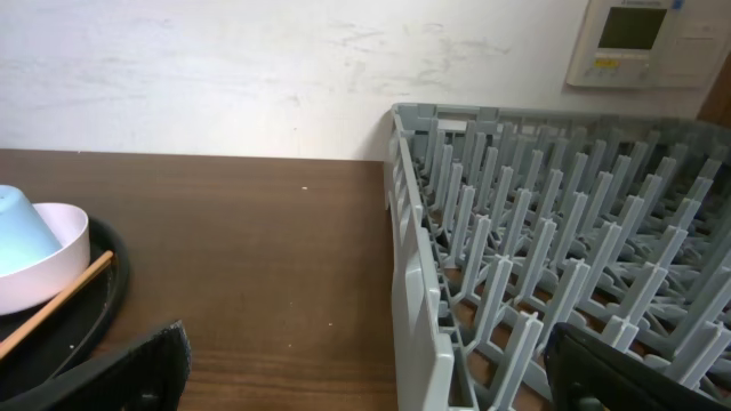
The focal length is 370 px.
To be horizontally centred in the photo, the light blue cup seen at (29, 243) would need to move right.
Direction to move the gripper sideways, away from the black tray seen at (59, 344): right.
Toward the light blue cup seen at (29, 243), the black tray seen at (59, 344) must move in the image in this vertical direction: up.
